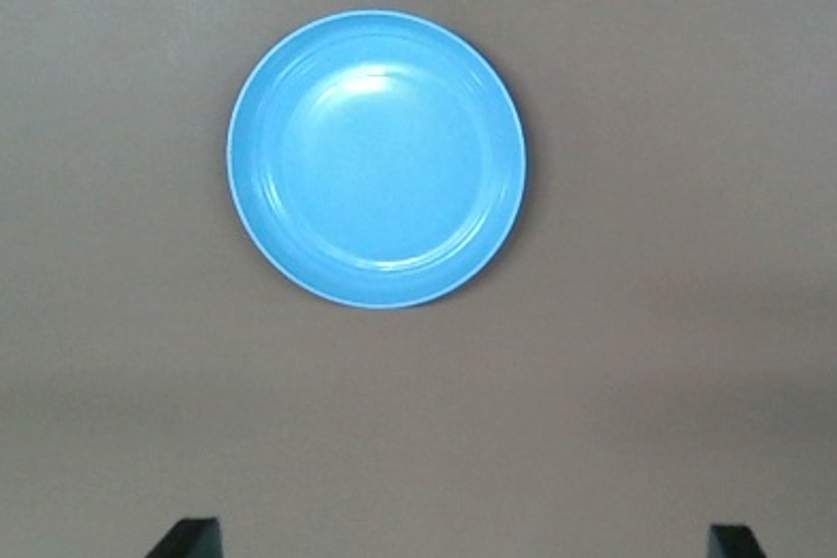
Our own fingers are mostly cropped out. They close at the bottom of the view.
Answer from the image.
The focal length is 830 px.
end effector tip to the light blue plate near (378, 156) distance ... 16.9 inches
